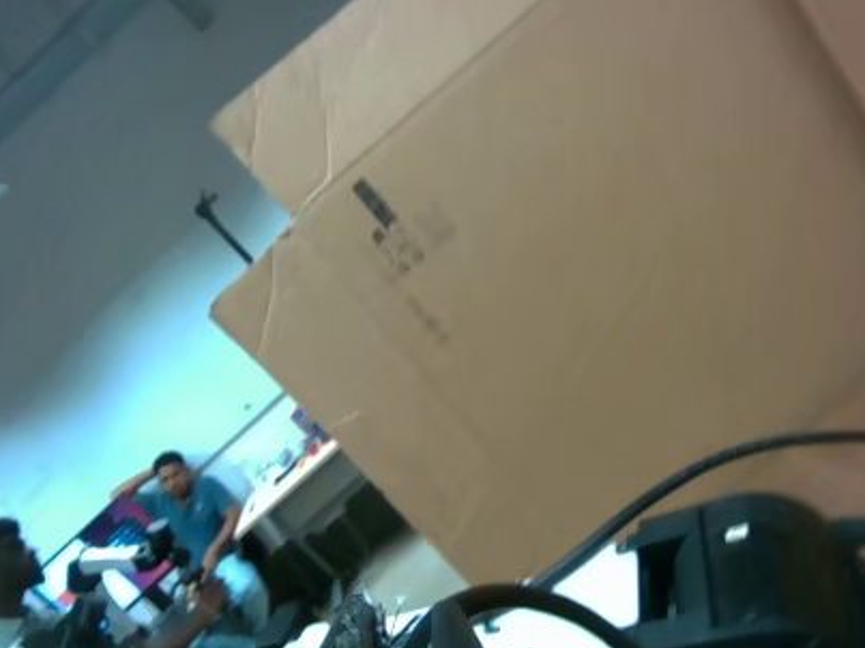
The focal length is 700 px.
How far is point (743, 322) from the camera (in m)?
0.921
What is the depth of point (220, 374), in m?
3.948
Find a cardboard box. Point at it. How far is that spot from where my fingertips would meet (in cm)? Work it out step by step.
Where the fingertips would meet: at (420, 634), depth ≈ 9.5 cm
Cardboard box: at (595, 282), depth ≈ 87.9 cm
Forward = object depth - fingertip depth = 87.9 - 9.5 = 78.4 cm
Right of the fingertips ≈ 22.0 cm
Down from the fingertips ≈ -15.7 cm
Straight-line distance = √(forward² + right² + down²) = √(78.4² + 22.0² + (-15.7)²) = 82.9 cm
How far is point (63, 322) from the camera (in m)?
3.898
